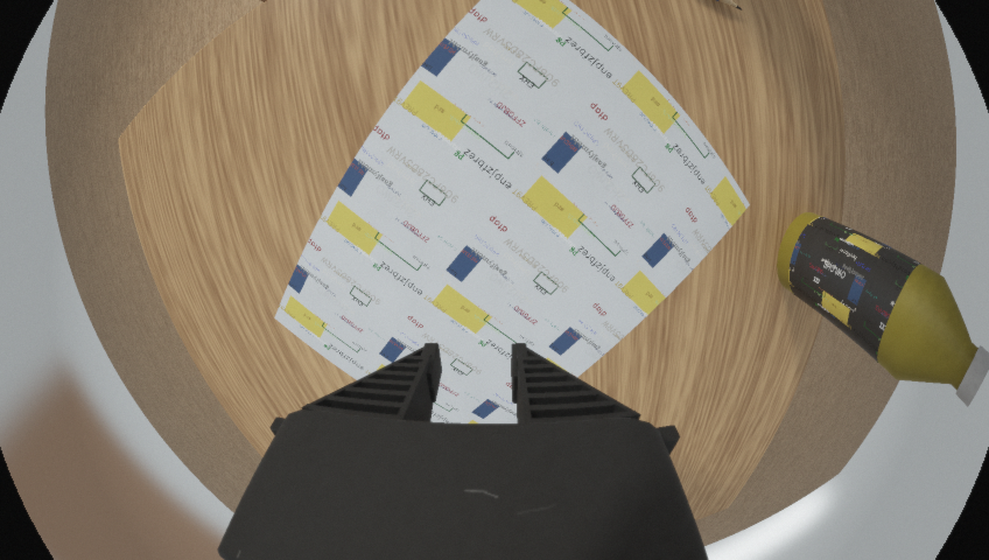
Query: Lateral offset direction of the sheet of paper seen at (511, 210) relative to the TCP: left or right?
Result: Right.
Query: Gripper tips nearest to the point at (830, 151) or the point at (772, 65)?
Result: The point at (772, 65).
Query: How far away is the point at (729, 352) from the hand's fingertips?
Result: 8.9 inches.
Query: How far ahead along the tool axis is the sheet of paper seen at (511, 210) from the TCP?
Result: 2.9 inches.
